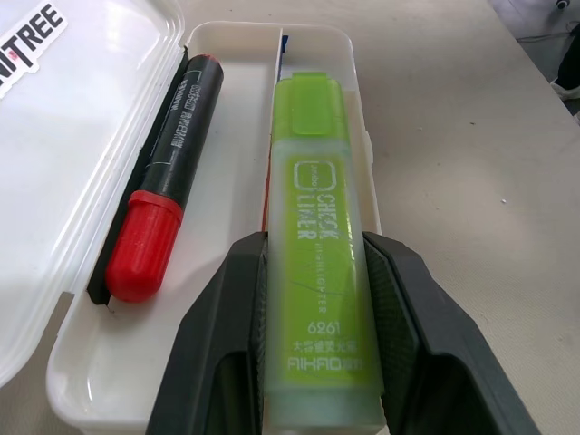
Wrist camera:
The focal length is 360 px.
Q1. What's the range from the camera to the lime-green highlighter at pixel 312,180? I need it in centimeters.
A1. Estimated at 10 cm.

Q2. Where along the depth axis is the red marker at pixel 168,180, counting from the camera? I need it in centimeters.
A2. Approximately 12 cm.

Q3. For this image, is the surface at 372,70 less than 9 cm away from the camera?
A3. No.

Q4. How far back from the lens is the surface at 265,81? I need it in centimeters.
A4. The camera is 18 cm from the surface at 265,81.

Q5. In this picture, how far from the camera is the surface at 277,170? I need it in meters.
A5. Roughly 0.10 m from the viewpoint.

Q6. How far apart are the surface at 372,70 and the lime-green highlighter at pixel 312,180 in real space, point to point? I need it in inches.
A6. Just about 5 in.

